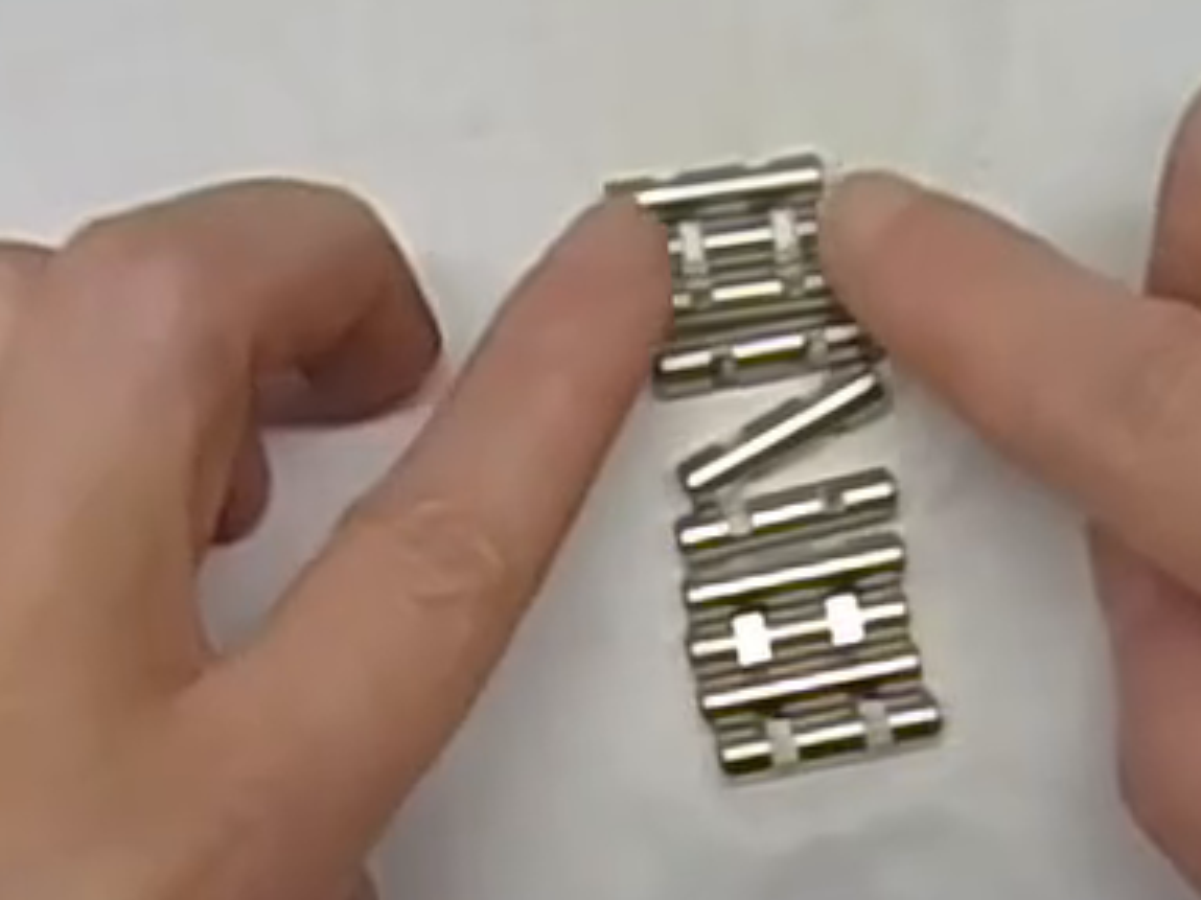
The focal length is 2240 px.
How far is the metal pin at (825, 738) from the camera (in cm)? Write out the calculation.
Opposite edges: (714, 750), (941, 712)
Real size ≈ 2.1 cm
Apparent size = √((941 - 714)² + (750 - 712)²) = 230 px
Distance from the camera = focal length · real size / apparent size = 2240 · 2.1 / 230 = 20.5 cm
